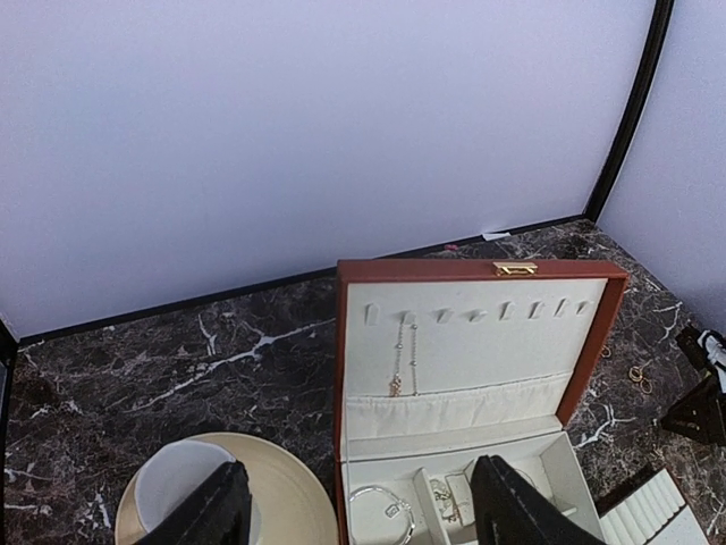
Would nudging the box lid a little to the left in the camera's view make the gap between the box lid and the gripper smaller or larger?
Smaller.
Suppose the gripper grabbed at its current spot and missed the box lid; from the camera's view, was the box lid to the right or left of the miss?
Right.
